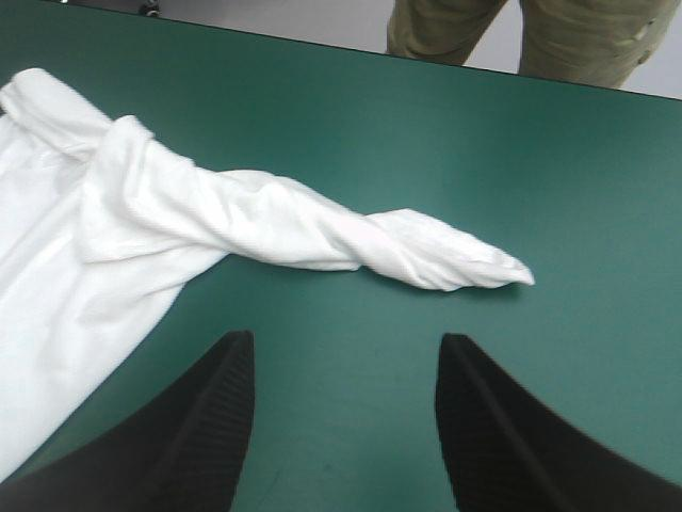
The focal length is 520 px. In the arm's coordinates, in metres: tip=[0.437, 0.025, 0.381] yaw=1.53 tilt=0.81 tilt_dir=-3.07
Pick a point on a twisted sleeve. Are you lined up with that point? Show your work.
Twisted sleeve: pixel (426, 251)
Where the gripper would land if lowered straight down: (383, 447)
Error right in the image: about 0.038 m
Error up in the image: about 0.146 m
Image right, in the arm's axes = (cos(yaw), sin(yaw)) = (cos(1.53), sin(1.53)) = (0.041, 0.999)
Image up, in the arm's axes = (-sin(yaw), cos(yaw)) = (-0.999, 0.041)
Move = error right * image right + error up * image up = 0.038 * (0.041, 0.999) + 0.146 * (-0.999, 0.041) = (-0.144, 0.044) m
Target = tip + move = (0.437, 0.025) + (-0.144, 0.044) = (0.293, 0.069) m
Distance to move = sqrt((-0.144)^2 + 0.044^2) = 0.151 m
Lined up (within 0.02 m)? 0.151 >= 0.02, so no
